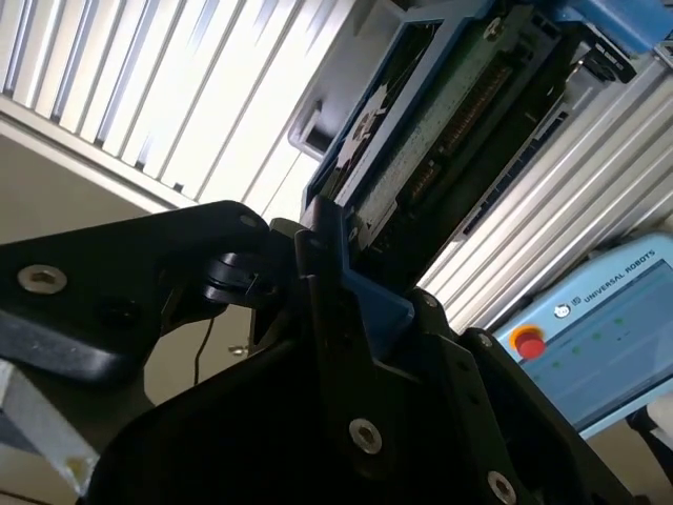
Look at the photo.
Input: Please determine whether point (x=235, y=378) is closer to the camera than point (x=425, y=221). Yes or no?
Output: Yes
Input: Is point (x=343, y=187) at a shallower depth than point (x=104, y=204)? Yes or no?
Output: Yes
Input: Along the viewing direction, how far away is point (x=594, y=129)? (Unit: millimetres) Roughly is fine.
Output: 385
Input: How far does point (x=235, y=378) sit from point (x=343, y=187)? (Unit: millimetres) Roughly is fine.
Output: 105
Input: what is distance of point (x=654, y=270) to the camera
(Unit: millimetres) Roughly is fine.
Output: 426
Input: Give me the depth of point (x=22, y=350). (Unit: millimetres) Roughly is fine.
Output: 62
Input: How far from point (x=654, y=270) is point (x=425, y=221)? (Unit: millimetres) Roughly is fine.
Output: 424
